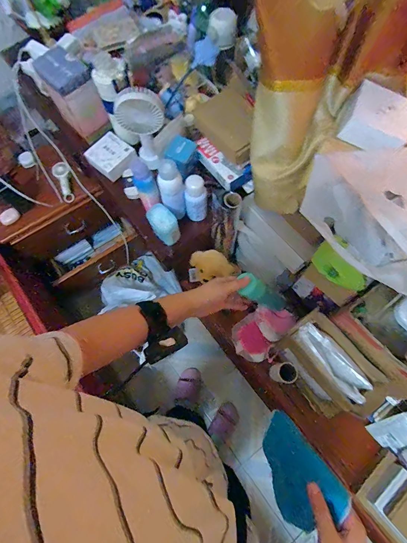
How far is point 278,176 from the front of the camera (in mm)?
580

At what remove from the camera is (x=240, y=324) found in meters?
0.79

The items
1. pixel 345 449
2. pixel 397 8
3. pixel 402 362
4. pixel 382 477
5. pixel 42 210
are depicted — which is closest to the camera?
pixel 397 8

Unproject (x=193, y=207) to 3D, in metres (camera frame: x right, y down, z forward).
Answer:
(-0.021, -0.144, 0.662)

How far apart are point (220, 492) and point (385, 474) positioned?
0.47 meters

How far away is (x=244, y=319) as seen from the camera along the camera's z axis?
2.602ft

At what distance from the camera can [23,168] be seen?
1.09m

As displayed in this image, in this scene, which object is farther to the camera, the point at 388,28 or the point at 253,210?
the point at 253,210

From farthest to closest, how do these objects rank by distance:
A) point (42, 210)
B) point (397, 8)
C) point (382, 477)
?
point (42, 210)
point (382, 477)
point (397, 8)

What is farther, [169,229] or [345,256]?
[169,229]

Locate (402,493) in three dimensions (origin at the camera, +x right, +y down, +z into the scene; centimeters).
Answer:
(41.2, 46.0, 60.8)

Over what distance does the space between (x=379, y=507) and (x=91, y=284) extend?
116.6 centimetres

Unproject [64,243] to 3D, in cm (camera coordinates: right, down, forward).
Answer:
(-56.4, -11.2, 118.8)

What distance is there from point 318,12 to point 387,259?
1.264 feet

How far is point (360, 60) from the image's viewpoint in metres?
0.47

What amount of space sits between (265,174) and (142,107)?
1.018 feet

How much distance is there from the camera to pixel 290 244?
67.9 cm

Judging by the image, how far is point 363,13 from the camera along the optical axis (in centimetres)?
42.8

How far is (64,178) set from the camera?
1042mm

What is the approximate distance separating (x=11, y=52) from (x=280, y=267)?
1101 mm

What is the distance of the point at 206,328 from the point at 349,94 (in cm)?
61.1

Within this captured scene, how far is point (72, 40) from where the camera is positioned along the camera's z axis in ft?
2.83

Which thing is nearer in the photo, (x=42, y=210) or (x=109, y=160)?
(x=109, y=160)
